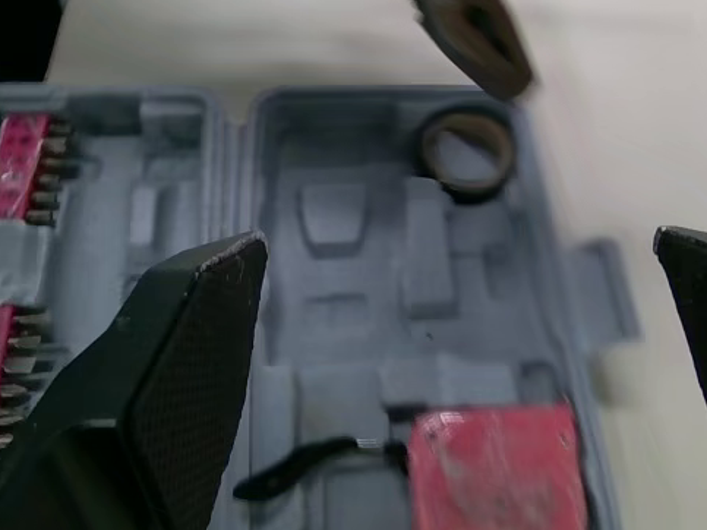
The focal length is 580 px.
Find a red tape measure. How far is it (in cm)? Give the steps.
Location: (491, 495)
Edge pixels: (410, 487), (581, 476)
Size in the image = sqrt((581 - 410)**2 + (487 - 476)**2) = 171 px
Actual size ~ 5.7 cm
Depth = focal length * actual size / size in the image = 580 * 5.7 / 171 = 19.3 cm
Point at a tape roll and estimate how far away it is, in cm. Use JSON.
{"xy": [470, 150], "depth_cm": 24.8}
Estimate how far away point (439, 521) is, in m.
0.175
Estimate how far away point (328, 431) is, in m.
0.192
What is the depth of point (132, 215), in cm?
21.7
